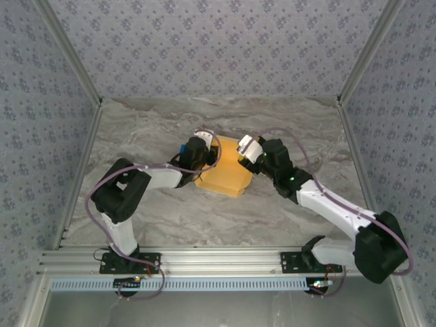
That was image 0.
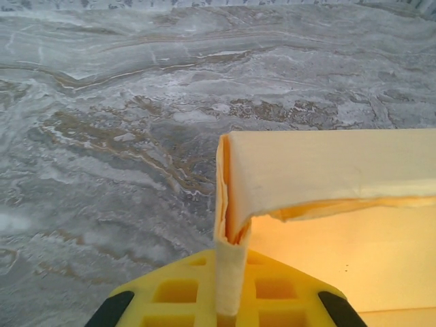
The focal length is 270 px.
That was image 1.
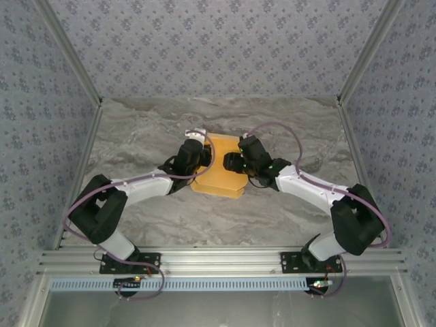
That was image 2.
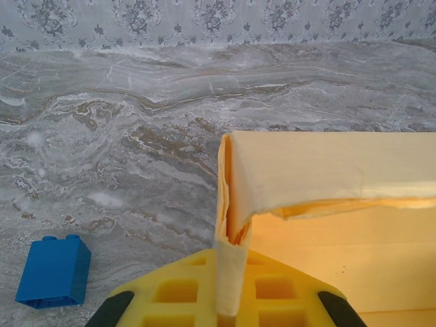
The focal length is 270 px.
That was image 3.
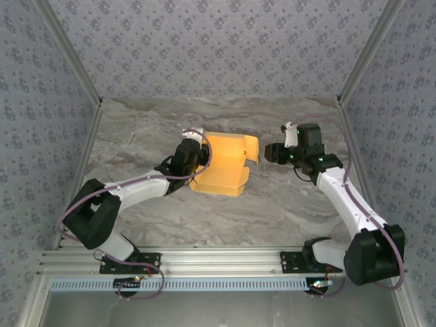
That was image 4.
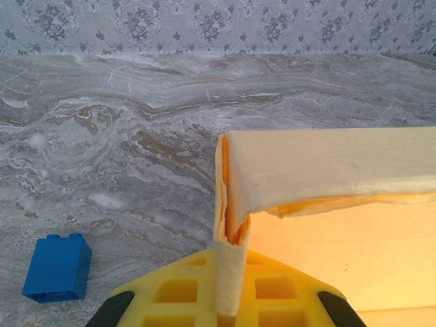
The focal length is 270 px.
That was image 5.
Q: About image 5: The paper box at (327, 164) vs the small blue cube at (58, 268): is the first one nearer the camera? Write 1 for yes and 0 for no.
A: 1
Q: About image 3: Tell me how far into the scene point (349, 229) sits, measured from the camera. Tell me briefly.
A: I'd estimate 109 mm.
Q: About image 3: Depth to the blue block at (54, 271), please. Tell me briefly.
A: About 177 mm.
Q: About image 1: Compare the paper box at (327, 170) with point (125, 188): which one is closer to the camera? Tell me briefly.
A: The paper box at (327, 170) is closer.
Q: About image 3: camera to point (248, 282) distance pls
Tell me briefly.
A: It's about 68 mm away.
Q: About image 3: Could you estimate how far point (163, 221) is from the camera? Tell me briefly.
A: Roughly 240 mm.
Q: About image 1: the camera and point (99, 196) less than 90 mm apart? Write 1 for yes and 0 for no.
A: 0
